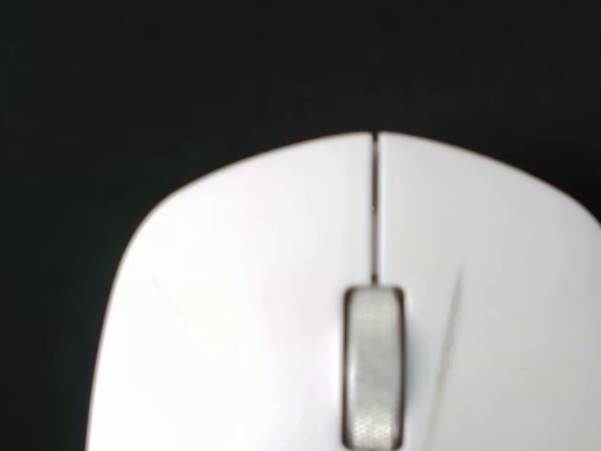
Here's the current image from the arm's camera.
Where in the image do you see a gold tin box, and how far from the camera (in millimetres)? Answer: I'd need a view that shows the gold tin box, and this one doesn't.
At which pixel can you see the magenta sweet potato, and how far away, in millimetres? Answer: I can't tell, because I don't see any magenta sweet potato.
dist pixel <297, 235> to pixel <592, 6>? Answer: 47 mm
